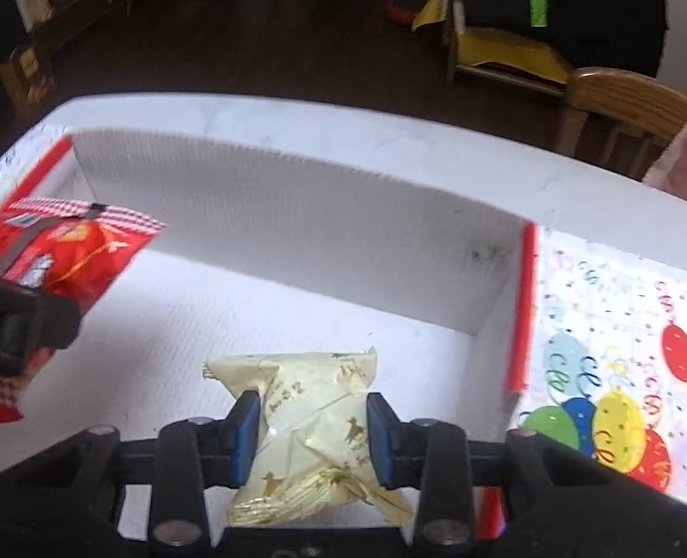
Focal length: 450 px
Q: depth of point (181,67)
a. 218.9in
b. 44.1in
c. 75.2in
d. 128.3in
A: c. 75.2in
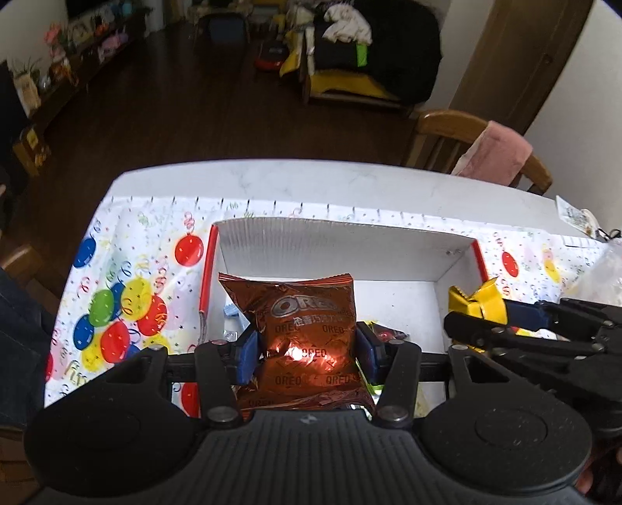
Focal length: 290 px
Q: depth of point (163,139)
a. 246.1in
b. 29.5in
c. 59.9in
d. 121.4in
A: c. 59.9in
